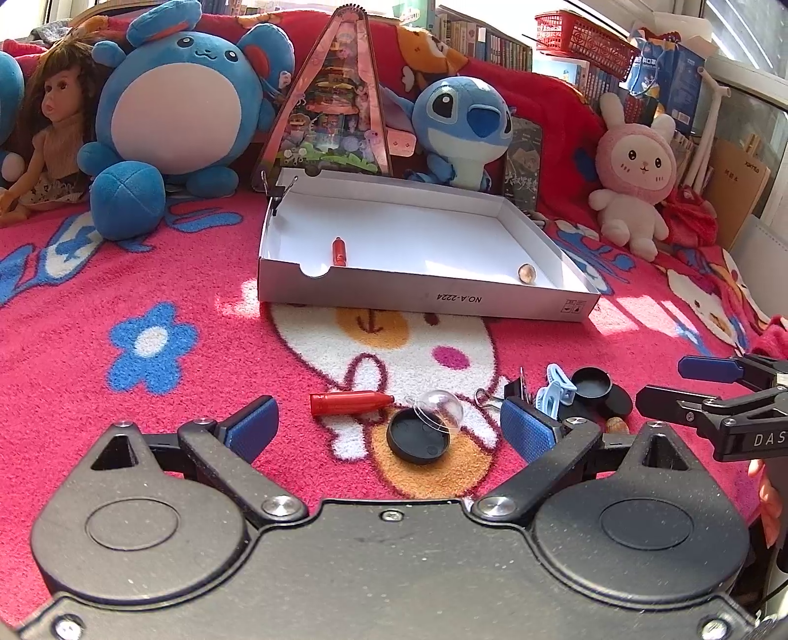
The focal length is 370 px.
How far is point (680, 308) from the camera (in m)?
0.43
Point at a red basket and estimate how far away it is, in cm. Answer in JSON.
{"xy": [565, 34], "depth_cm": 49.0}
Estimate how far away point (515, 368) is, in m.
0.26
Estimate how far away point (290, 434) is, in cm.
17.8
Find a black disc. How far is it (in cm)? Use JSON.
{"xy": [414, 441], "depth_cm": 18.7}
